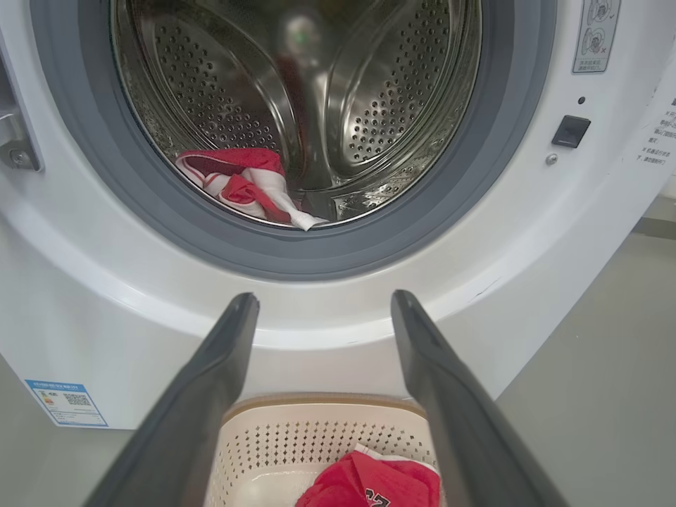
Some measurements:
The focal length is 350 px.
Checking: how far is the spot at (x=367, y=482) from my camera right now, in centimetres?
40.1 centimetres.
The spot at (x=594, y=70) or the spot at (x=265, y=234), farther from camera?
The spot at (x=265, y=234).
Please compare the spot at (x=124, y=429) and the spot at (x=574, y=219) and say which is nearer to the camera.
The spot at (x=574, y=219).
In this image, which is closer: the spot at (x=553, y=225) or the spot at (x=478, y=58)?
The spot at (x=478, y=58).
Give an estimate of the distance between the spot at (x=594, y=70) and the spot at (x=574, y=219). Give it in centimetres.
11.7 centimetres.
